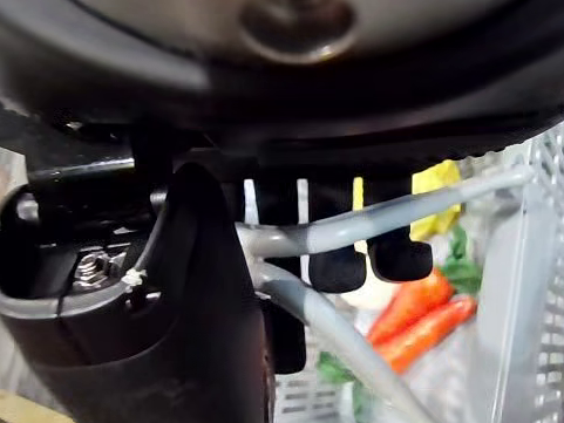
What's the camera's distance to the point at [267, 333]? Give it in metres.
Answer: Approx. 0.095 metres.
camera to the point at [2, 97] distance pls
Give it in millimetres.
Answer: Approx. 49 millimetres.
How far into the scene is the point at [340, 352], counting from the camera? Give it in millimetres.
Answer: Approx. 107 millimetres.
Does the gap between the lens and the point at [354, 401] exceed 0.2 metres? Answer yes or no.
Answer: Yes.
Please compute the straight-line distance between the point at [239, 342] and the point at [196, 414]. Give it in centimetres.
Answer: Approx. 1.4 centimetres.
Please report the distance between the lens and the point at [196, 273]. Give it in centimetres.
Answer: Approx. 5.4 centimetres.
